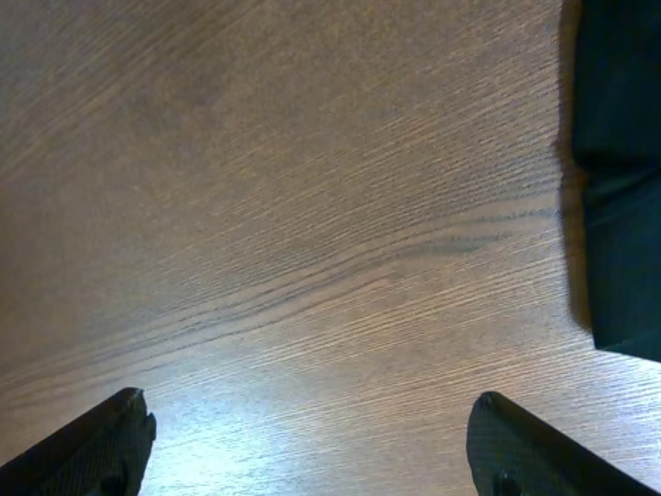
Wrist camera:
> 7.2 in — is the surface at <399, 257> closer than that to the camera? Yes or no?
No
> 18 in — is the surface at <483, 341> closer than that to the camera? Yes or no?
Yes
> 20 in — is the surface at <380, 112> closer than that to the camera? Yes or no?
Yes
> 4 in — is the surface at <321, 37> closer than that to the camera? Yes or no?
No
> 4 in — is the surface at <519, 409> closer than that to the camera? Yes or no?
Yes
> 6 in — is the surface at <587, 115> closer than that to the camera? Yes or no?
No
